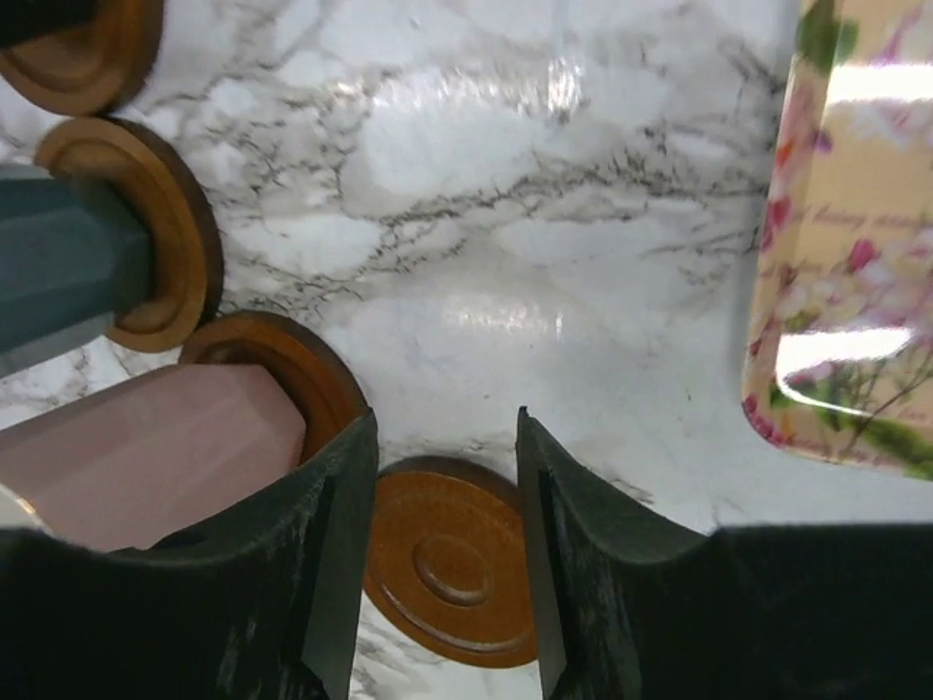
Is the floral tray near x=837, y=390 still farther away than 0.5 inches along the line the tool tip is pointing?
yes
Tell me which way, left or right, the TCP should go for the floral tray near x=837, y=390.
right
